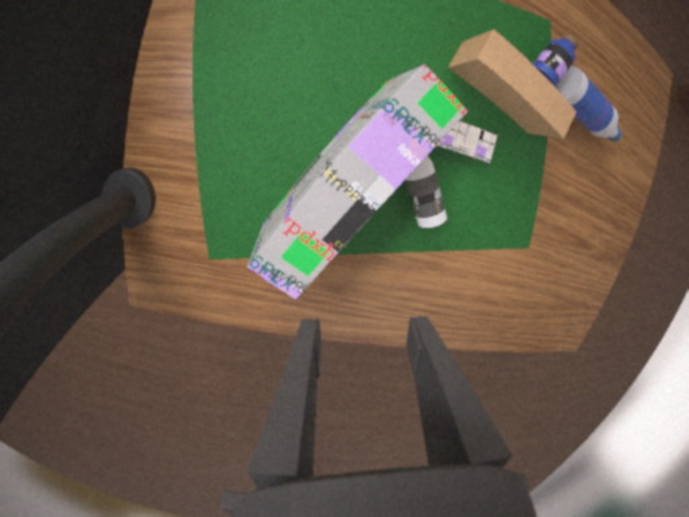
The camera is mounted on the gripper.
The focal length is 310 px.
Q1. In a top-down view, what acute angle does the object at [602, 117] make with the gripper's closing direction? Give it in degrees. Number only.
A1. 22

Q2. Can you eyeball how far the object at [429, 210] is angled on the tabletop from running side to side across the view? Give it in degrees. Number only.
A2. 69

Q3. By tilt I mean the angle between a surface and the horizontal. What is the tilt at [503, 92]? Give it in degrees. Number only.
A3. 90

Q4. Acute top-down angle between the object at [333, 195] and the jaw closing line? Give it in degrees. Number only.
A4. 48

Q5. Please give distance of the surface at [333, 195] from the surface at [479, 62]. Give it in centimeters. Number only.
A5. 24

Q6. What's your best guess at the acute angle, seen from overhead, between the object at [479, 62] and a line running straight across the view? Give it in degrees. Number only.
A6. 28

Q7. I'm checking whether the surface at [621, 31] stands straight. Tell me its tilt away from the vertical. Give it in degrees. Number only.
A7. 90

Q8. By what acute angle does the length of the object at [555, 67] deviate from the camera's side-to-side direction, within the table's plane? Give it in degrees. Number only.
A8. 51

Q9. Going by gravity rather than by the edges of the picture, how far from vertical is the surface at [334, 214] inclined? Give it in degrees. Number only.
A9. 90

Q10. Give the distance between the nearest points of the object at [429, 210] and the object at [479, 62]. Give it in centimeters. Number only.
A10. 12

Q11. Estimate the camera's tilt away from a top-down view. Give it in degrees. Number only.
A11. 25

